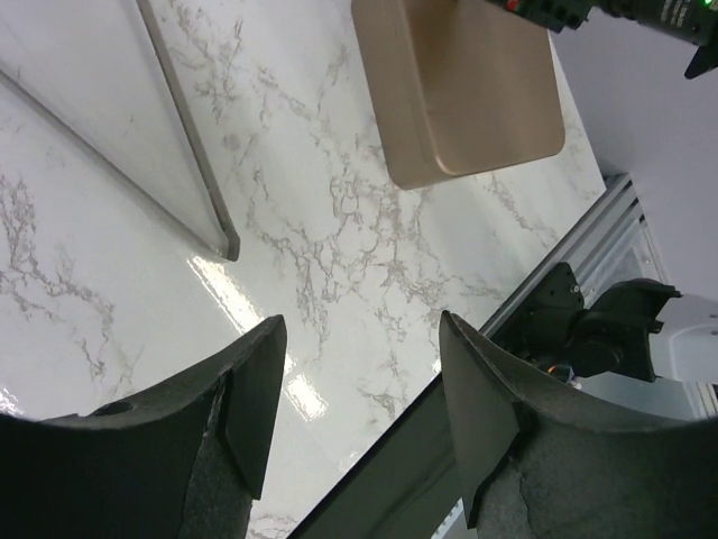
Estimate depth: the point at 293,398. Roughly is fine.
36 centimetres
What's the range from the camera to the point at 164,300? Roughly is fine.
31 centimetres
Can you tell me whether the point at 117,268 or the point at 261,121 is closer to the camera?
the point at 117,268
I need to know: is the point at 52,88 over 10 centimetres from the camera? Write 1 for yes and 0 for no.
1
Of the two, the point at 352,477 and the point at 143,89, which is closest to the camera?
the point at 143,89
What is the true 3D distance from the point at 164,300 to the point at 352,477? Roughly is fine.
22 centimetres
